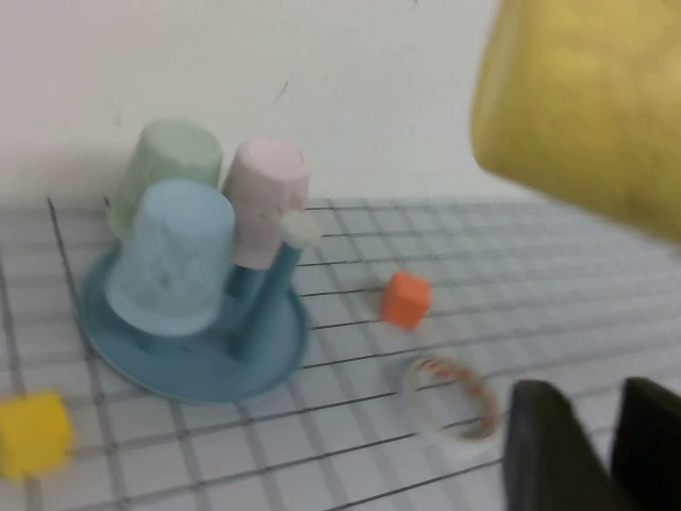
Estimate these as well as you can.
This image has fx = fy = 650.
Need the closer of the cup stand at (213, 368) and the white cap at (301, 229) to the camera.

the white cap

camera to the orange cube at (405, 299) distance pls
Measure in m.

about 0.603 m

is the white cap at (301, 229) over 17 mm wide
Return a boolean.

true

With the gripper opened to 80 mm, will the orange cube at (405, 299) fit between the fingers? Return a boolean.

true

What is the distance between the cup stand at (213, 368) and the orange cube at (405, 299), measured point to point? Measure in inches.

about 7.4 in

